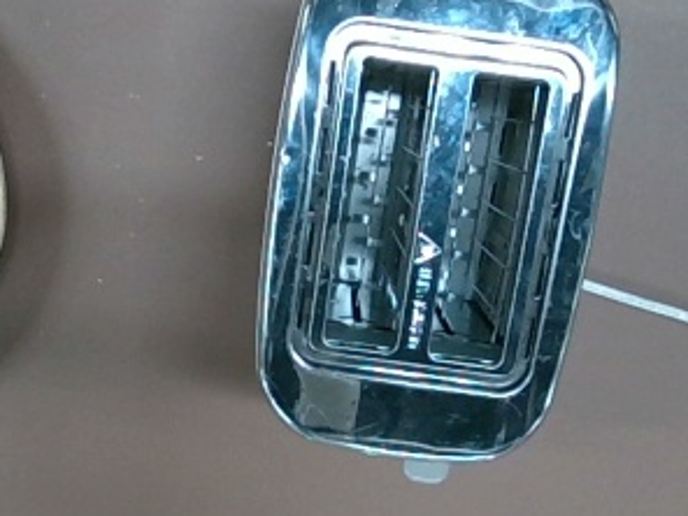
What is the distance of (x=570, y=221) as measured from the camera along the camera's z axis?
0.434 metres

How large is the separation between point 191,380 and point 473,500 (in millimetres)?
218

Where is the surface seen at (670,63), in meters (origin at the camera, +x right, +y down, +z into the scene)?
(0.211, -0.126, 0.591)

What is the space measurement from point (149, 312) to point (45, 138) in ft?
0.450

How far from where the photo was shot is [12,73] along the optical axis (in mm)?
595

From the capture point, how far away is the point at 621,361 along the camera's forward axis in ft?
2.046

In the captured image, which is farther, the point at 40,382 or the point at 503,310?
the point at 40,382

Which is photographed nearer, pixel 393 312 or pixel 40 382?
pixel 393 312

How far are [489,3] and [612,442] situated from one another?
353mm

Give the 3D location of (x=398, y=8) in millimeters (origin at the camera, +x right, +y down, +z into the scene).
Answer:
(24, -113, 411)

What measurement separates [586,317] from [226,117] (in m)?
0.279

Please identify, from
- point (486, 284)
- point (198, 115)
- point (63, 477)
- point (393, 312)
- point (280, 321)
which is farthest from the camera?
point (63, 477)

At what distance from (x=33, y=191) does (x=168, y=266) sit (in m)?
0.105

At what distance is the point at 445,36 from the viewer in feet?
1.358

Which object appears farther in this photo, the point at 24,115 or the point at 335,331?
the point at 24,115

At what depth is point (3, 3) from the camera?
58.7 cm

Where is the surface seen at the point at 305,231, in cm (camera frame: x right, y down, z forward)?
(-1.9, -1.3, 43.2)

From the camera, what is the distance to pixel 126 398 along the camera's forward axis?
24.77 inches

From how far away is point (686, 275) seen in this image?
614mm

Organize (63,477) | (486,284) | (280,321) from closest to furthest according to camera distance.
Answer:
(280,321) → (486,284) → (63,477)

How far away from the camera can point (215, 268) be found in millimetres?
614

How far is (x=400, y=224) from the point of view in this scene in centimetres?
47.0

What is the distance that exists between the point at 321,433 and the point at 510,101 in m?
0.200
